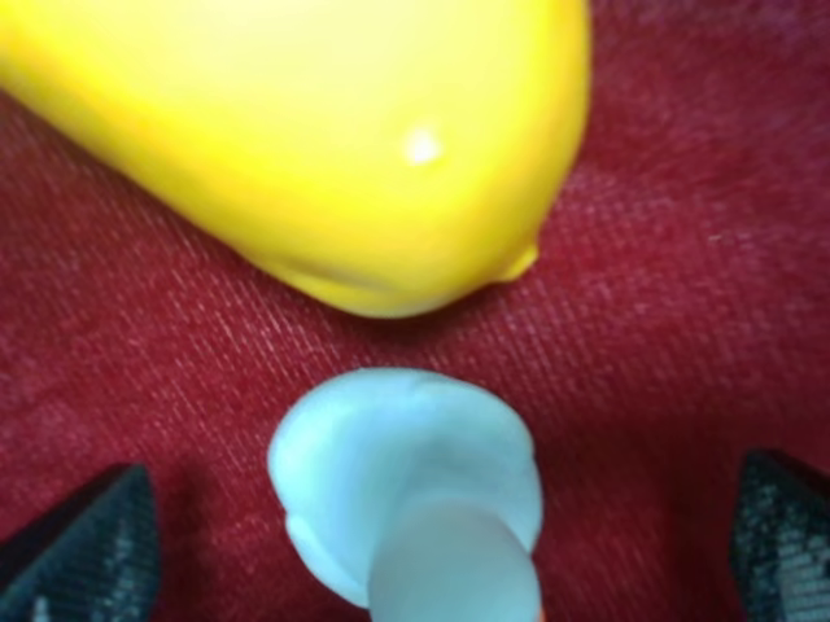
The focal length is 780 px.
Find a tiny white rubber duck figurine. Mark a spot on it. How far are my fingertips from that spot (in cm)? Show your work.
Where the fingertips would meet: pixel (443, 515), depth ≈ 12.0 cm
Tiny white rubber duck figurine: pixel (402, 469), depth ≈ 12.8 cm
Ahead = object depth - fingertip depth = 12.8 - 12.0 = 0.8 cm
Right of the fingertips ≈ -0.6 cm
Down from the fingertips ≈ -0.5 cm
Distance = √(ahead² + right² + down²) = √(0.8² + (-0.6)² + (-0.5)²) = 1.1 cm
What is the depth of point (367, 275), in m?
0.090
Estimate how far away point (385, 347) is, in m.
0.143
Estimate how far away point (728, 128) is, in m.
0.130
